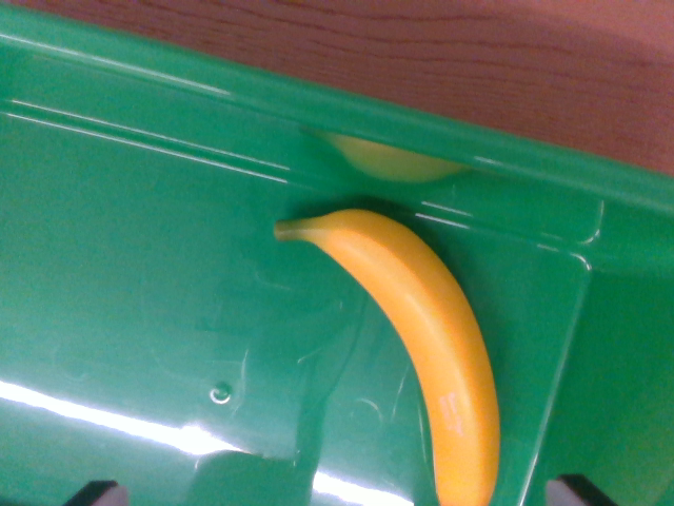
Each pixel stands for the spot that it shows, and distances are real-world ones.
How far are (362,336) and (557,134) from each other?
0.145 m

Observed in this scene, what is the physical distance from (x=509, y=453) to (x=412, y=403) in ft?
0.198

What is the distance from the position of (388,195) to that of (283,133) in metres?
0.061

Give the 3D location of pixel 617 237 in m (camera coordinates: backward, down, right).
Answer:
(-0.321, -0.011, 0.137)

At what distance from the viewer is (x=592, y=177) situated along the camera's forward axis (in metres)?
0.199

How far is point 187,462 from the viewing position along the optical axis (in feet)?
1.125

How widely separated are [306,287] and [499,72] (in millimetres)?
146

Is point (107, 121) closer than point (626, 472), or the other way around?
point (626, 472)

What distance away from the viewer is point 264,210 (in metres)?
0.327

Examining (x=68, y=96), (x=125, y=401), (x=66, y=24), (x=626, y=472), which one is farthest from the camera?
(x=125, y=401)

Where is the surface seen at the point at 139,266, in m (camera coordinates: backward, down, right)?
(-0.328, 0.003, -0.103)

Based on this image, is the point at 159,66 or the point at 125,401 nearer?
the point at 159,66

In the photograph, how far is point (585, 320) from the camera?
1.109 feet

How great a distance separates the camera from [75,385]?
33.4cm

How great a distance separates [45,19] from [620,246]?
0.874ft

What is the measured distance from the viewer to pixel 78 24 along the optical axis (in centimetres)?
18.4

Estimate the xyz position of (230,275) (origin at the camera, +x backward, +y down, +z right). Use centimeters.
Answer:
(-33.1, 0.8, -5.7)

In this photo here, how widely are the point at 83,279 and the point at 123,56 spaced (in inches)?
6.76

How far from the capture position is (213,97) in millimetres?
190

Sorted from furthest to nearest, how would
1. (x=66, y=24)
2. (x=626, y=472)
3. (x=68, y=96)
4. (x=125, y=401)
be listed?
(x=125, y=401) > (x=68, y=96) > (x=626, y=472) > (x=66, y=24)

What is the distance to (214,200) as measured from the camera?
1.066 ft

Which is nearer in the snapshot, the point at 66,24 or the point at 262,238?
the point at 66,24

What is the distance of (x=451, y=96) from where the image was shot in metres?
0.327
